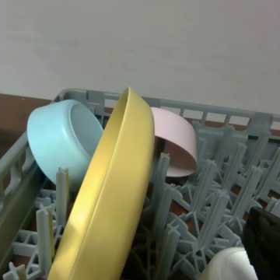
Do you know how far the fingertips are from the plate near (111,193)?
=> around 2.1 centimeters
